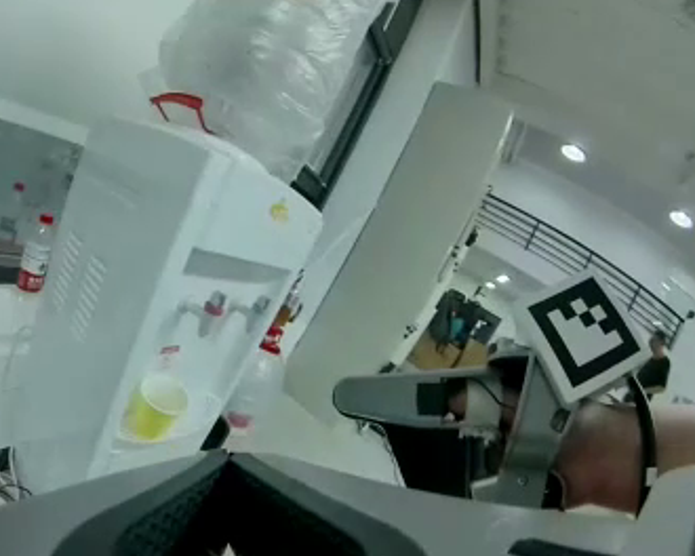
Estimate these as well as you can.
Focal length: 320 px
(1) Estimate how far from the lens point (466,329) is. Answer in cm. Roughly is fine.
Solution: approx. 297 cm
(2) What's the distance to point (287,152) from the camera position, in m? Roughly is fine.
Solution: approx. 0.45 m
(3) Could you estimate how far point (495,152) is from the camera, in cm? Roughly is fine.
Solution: approx. 162 cm
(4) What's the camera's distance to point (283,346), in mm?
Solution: approx. 1657 mm
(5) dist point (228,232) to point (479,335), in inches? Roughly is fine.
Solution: approx. 121 in
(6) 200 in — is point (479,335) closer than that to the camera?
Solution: yes
